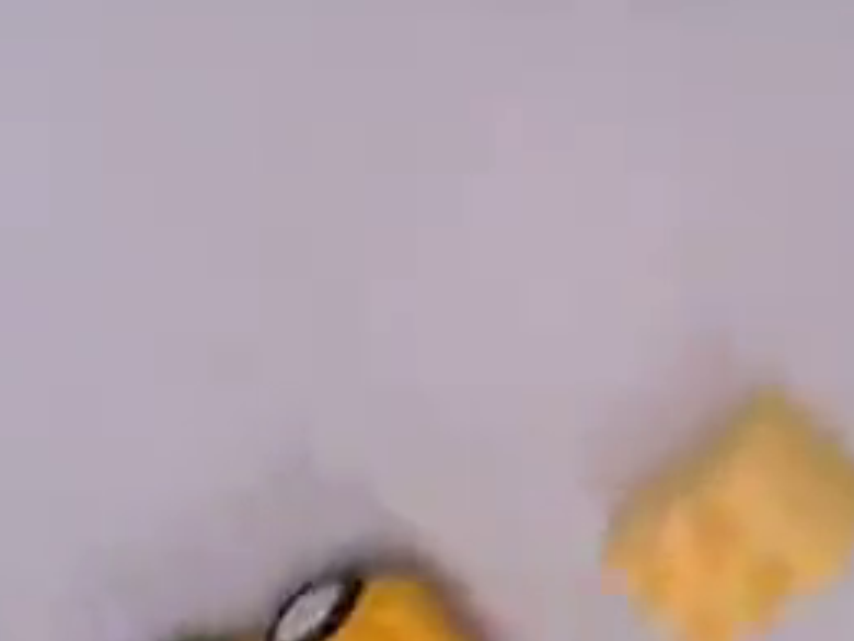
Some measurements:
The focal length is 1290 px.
Prompt: Looking at the picture, what's the actual width of the paler yellow block at x=753, y=524? A rough figure will do.
Response: Approximately 4 centimetres.

Prompt: Along whichever side is longest, how long is the paler yellow block at x=753, y=524? A rough figure will do.
Response: Approximately 5 centimetres.

